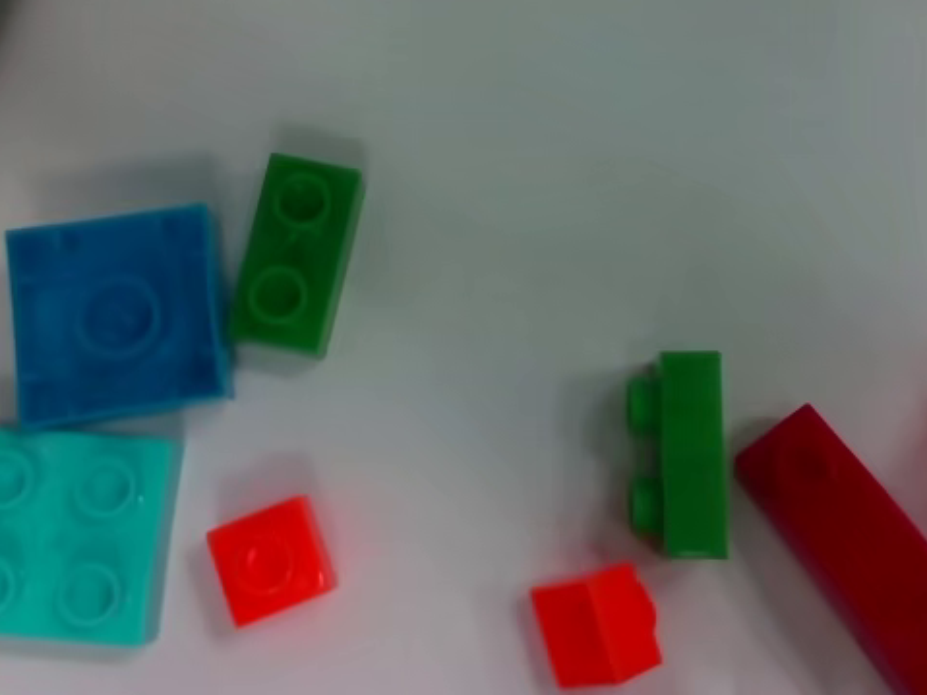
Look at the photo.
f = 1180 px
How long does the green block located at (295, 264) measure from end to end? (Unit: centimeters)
3.1 centimeters, roughly.
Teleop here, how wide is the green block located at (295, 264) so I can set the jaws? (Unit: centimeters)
roughly 1.6 centimeters
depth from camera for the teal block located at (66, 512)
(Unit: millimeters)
Roughly 183 millimeters.
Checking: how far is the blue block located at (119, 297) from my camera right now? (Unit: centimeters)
I'd say 18.9 centimeters.
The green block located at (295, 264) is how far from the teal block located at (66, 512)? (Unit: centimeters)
That's roughly 5.1 centimeters.
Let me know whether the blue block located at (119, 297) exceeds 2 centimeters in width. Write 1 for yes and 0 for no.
1
